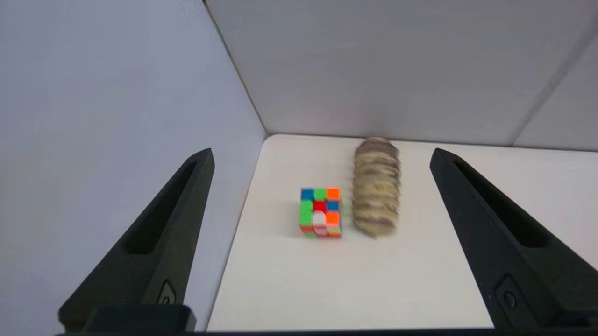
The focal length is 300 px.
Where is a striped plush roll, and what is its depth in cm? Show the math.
Pixel: (376, 186)
Endpoints: (375, 238), (378, 137)
Apparent size = sqrt((378 - 375)^2 + (238 - 137)^2) = 101 px
Real size: about 15.7 cm
Distance from the camera = focal length * real size / apparent size = 300 * 15.7 / 101 = 46.6 cm
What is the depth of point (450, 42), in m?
0.344
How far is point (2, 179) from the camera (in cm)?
19.7
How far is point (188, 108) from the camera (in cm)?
36.2
